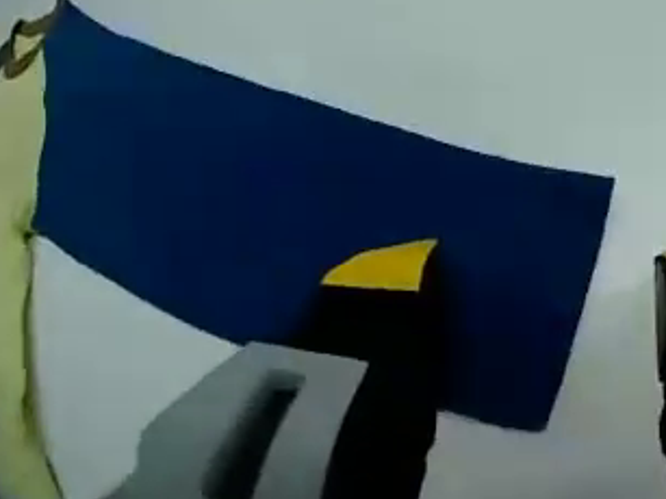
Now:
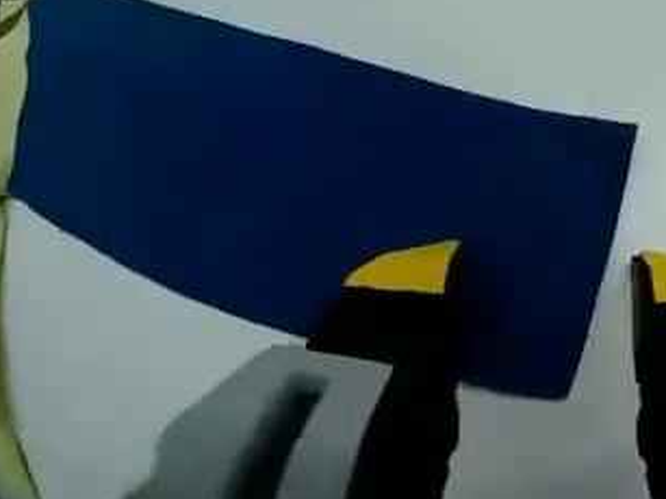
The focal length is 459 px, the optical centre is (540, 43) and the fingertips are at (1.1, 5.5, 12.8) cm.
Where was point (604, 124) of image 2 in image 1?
[583, 177]
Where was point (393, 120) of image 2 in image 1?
[386, 166]
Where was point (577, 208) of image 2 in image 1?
[556, 246]
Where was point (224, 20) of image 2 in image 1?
[229, 65]
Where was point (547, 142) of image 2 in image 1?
[529, 192]
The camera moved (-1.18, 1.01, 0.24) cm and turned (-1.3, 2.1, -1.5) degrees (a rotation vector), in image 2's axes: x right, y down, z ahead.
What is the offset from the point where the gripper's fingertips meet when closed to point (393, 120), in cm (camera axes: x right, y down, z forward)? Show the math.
In image 1: (386, 166)
Lens distortion: too large to triangulate
Estimated depth ≈ 14.8 cm
Right of the camera ≈ -4.9 cm
Down from the camera ≈ 2.6 cm
Offset = (right, down, depth) - fingertips = (-4.9, 2.6, 14.8) - (1.1, 5.5, 12.8) = (-6.0, -2.9, 2.0) cm
If I closed now, would that point be between the fingertips? no
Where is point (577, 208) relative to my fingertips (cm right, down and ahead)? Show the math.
In image 1: (556, 246)
Lens distortion: large, but it mostly cancels out here
Without the rotation = (556, 246) rotated by (1.3, -2.1, 1.5) degrees = (534, 234)
Disparity in x = 534 - 577 = -43 px
Pixels from centre = 534 - 540 = -6 px
Depth = (focal length × move right - pixels from centre × move ahead) / disparity = (459 × (-1.18) - (-6) × 0.24) / (-43) = (-541.62 - (-1.44)) / (-43) = -540.18 / (-43) = 12.6 cm
Right of the camera ≈ 1.1 cm
Down from the camera ≈ 4.7 cm
Offset = (right, down, depth) - fingertips = (1.1, 4.7, 12.6) - (1.1, 5.5, 12.8) = (0.0, -0.8, -0.2) cm
If I closed now, would that point be between the fingertips? yes
